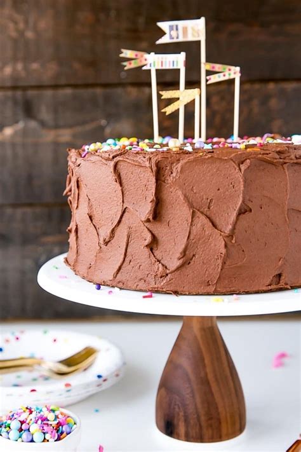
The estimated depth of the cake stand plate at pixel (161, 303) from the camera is 71.4 cm.
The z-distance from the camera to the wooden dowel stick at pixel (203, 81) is 83.3 cm.
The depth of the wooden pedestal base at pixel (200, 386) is 80.6 cm.
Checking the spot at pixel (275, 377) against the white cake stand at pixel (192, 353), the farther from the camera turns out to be the spot at pixel (275, 377).
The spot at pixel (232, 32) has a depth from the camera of 111.3 cm.
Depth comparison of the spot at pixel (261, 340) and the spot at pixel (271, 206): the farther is the spot at pixel (261, 340).
